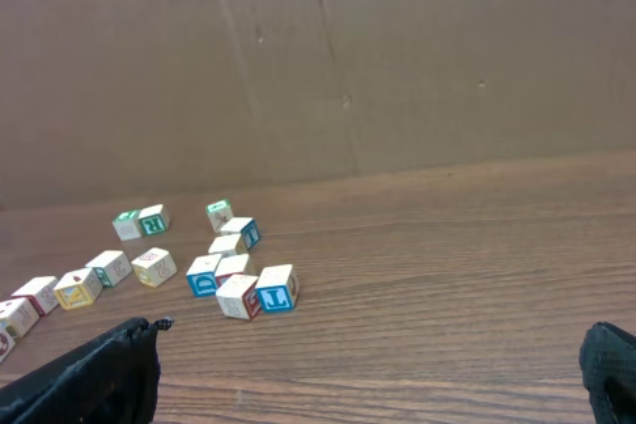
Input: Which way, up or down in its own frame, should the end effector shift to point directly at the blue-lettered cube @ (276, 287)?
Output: down
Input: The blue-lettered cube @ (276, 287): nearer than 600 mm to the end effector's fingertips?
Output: yes
